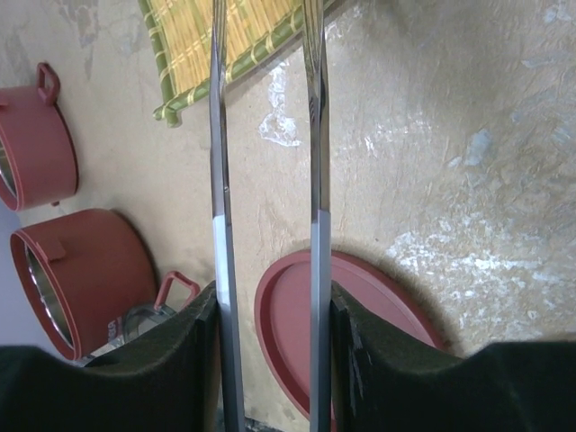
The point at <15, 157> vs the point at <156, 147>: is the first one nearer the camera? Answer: No.
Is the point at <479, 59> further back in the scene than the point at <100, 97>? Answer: No.
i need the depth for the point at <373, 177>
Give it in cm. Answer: 20.3 centimetres.
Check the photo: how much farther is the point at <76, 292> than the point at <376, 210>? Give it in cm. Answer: 13.2 centimetres.
